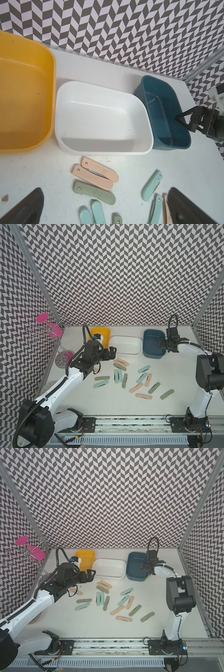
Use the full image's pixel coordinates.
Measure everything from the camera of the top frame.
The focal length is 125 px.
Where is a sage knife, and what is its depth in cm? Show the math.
Location: (94, 191)
Endpoints: (73, 185), (115, 199)
Apparent size = √((115 - 73)² + (199 - 185)²) = 44 px
True size ≈ 10.1 cm
Depth = focal length · true size / apparent size = 125 · 10.1 / 44 = 28.7 cm
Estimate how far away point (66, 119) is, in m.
0.324
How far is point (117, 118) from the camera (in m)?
0.394
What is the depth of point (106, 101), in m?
0.391
